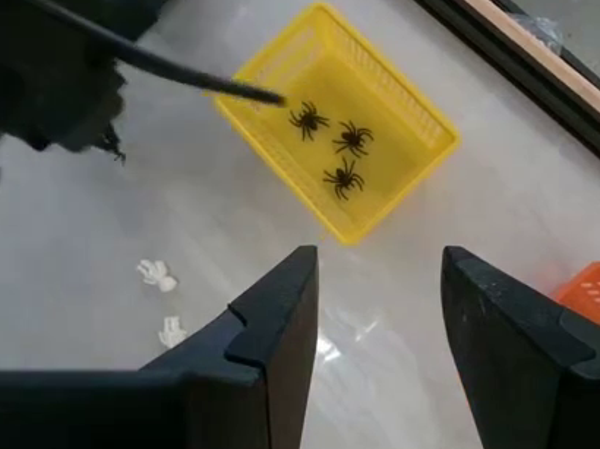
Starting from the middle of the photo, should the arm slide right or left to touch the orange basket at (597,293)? Right
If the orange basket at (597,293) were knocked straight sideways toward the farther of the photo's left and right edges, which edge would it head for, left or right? Left
